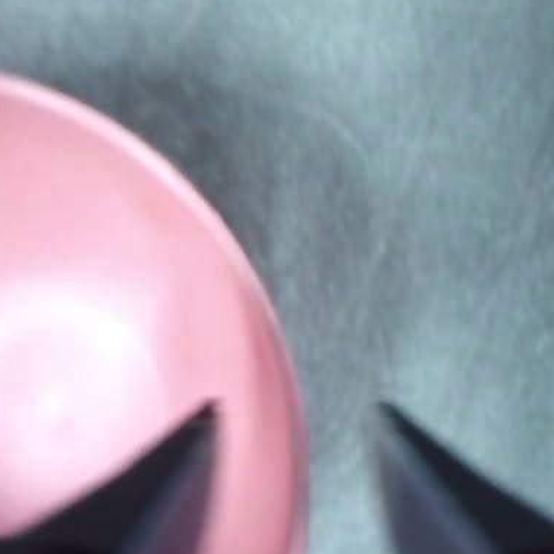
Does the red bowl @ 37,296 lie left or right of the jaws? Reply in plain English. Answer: Relative to the end effector, the red bowl @ 37,296 falls on the left.
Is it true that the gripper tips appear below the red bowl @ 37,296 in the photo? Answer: Yes.
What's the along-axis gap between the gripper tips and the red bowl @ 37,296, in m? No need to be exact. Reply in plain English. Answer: The fingertips would come level with the red bowl @ 37,296 after a forward move of 0.06 m.
